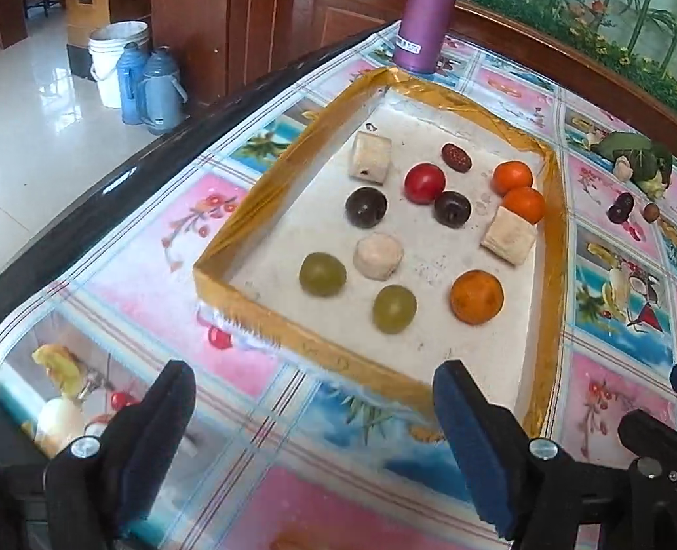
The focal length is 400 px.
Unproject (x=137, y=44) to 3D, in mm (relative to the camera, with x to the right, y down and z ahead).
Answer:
(-828, -966, 1331)

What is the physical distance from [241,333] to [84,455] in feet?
0.46

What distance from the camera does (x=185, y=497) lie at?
5.66 inches

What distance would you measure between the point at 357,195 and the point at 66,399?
21.2 centimetres

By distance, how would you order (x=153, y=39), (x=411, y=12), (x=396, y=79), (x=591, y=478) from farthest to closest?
(x=153, y=39), (x=411, y=12), (x=396, y=79), (x=591, y=478)

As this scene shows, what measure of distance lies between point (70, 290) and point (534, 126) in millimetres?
523

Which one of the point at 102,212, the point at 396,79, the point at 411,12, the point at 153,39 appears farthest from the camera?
the point at 153,39

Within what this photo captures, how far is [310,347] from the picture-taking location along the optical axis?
0.17 m

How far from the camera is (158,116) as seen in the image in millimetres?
1439

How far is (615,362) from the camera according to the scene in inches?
9.45

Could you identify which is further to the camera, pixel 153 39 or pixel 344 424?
pixel 153 39

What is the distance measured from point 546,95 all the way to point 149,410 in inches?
25.10

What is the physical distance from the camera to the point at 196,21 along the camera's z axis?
125.8 centimetres

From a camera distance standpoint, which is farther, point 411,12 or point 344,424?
point 411,12

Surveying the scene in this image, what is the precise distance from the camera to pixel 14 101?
156.3cm

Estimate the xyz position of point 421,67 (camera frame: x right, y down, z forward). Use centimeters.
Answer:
(11.3, -27.1, 47.3)

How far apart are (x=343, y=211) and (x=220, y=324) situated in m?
0.12

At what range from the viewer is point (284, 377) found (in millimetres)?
195

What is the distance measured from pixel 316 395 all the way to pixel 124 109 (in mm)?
1739

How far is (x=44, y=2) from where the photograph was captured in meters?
2.49

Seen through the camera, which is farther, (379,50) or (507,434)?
(379,50)

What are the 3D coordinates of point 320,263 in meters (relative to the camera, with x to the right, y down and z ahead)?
(-0.010, -0.006, 0.219)

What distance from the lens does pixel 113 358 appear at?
0.576ft
